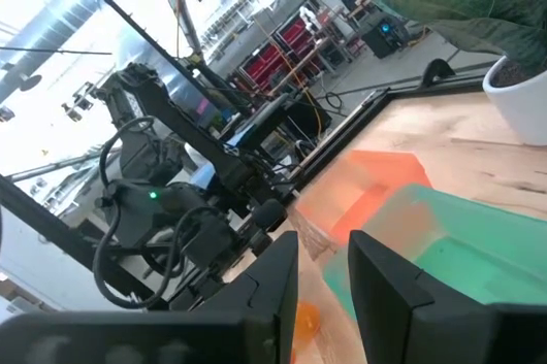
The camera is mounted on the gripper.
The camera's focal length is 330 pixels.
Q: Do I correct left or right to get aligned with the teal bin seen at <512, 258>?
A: right
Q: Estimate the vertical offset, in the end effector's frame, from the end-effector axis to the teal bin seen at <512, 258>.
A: down 8.8 centimetres
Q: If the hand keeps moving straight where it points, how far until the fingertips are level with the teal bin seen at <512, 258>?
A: 12.9 centimetres
